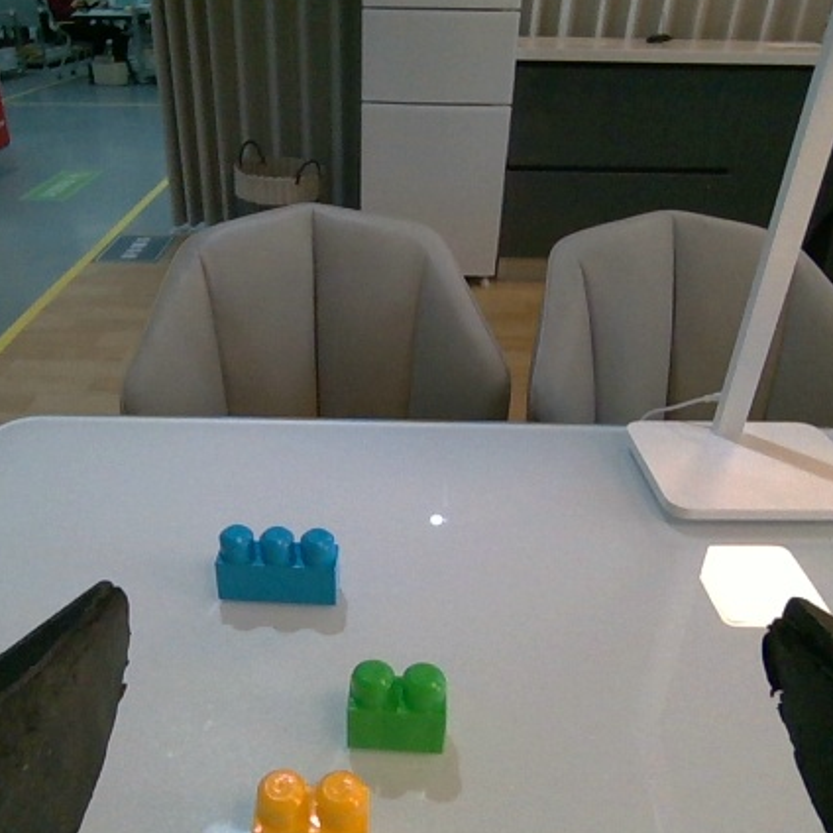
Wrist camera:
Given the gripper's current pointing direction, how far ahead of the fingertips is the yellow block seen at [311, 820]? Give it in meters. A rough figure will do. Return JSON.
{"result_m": 0.19}

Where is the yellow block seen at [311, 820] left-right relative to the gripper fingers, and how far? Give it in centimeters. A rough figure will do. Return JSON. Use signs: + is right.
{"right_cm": -4}

